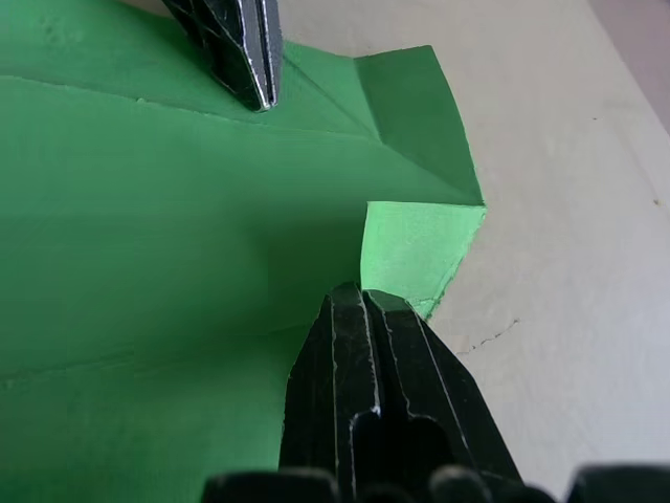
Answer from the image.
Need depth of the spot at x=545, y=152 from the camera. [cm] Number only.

19.5

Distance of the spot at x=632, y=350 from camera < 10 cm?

No

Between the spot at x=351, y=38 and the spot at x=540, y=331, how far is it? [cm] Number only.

13.7

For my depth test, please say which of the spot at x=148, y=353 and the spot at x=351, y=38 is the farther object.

spot at x=351, y=38

